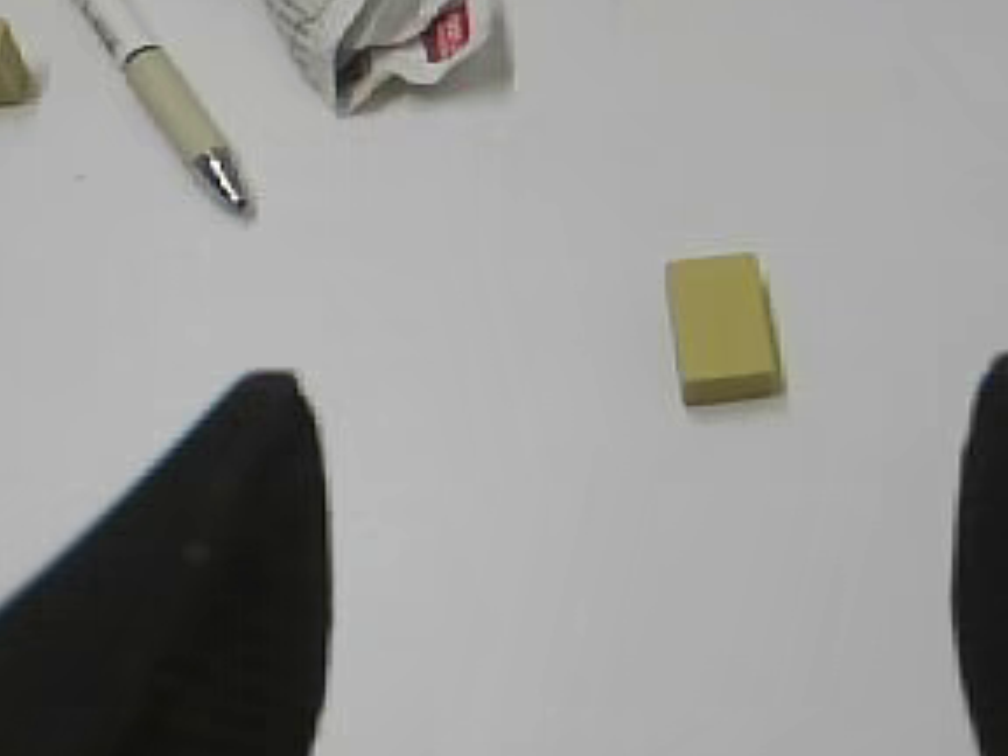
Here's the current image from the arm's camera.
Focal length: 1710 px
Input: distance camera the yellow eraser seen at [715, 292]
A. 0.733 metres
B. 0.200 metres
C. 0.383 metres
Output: C.
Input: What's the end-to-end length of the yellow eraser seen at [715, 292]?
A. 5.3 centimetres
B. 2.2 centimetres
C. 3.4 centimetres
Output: C.
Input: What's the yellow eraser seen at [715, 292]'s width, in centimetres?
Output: 2.1 centimetres
